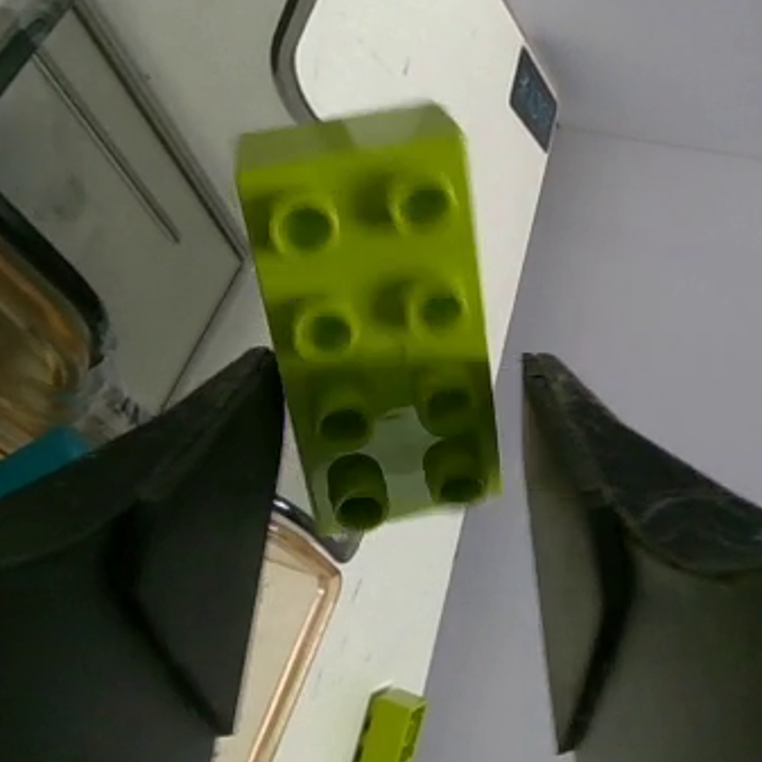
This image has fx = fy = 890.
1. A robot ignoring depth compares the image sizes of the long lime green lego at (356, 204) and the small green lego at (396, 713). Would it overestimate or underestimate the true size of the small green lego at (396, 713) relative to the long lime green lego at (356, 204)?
Underestimate.
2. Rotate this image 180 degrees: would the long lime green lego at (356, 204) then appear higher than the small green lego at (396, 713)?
No.
